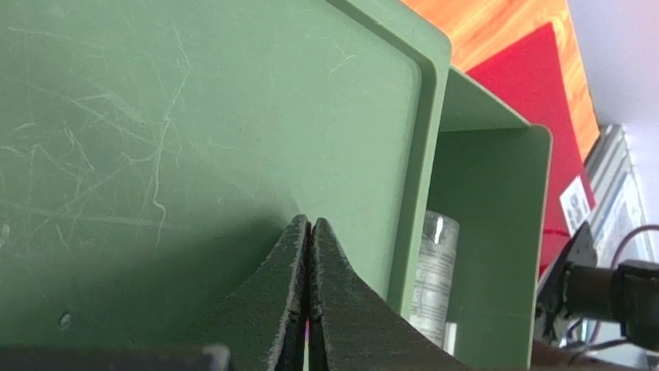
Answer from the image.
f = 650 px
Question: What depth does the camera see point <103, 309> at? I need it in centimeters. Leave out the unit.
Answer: 12.5

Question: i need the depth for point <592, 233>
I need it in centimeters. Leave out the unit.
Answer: 85.3

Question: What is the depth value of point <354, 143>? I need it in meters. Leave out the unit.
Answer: 0.177

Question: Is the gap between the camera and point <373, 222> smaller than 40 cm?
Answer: Yes

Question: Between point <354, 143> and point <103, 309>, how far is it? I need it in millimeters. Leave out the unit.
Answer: 81

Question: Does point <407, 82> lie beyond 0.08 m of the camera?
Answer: Yes

